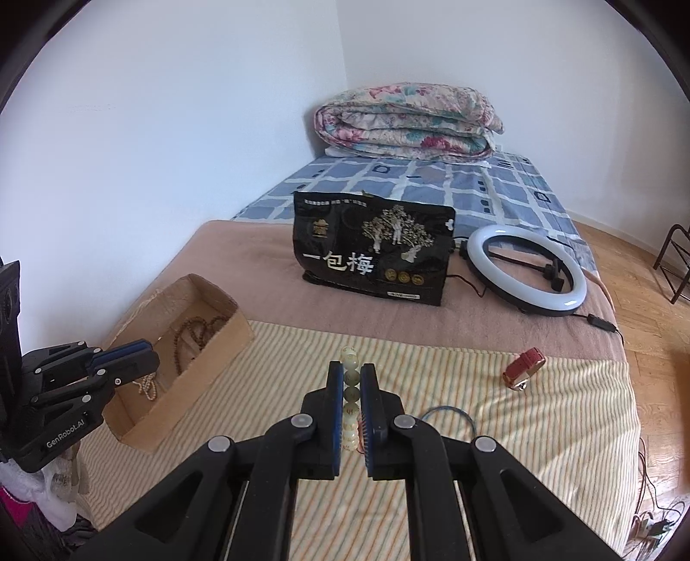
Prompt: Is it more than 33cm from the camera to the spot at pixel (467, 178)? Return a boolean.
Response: true

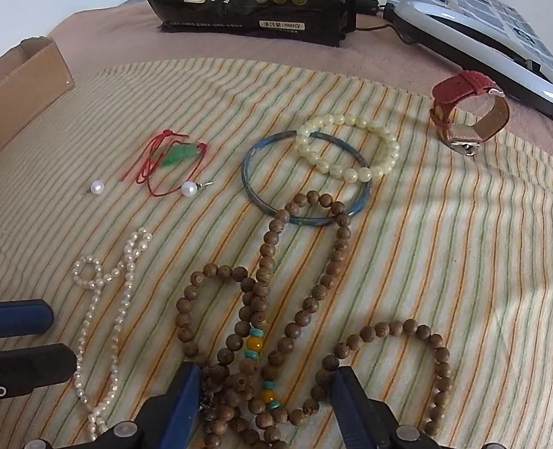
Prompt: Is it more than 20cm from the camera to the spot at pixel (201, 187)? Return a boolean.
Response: false

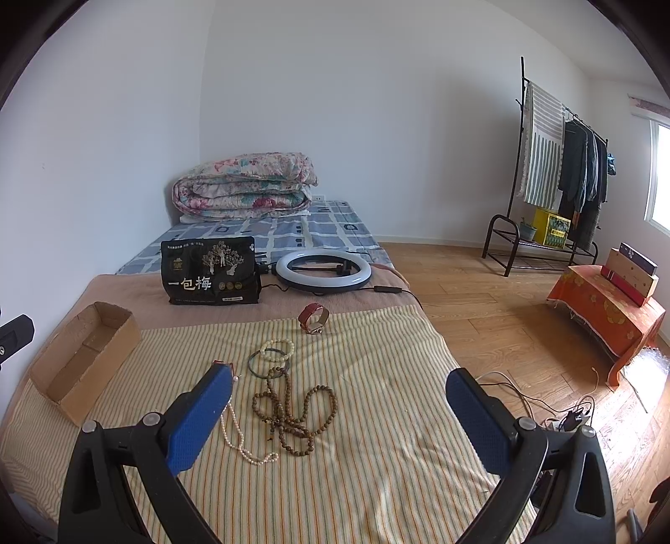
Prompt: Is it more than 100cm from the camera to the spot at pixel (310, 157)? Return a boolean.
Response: true

